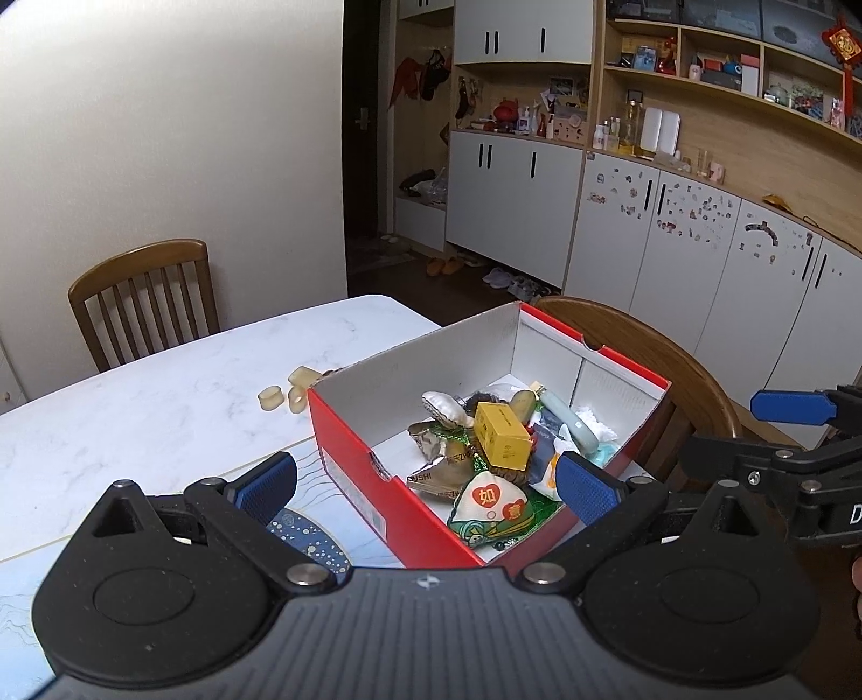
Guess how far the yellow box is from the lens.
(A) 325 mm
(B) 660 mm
(A)
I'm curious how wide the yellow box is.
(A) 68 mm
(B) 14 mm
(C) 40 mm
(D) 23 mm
(C)
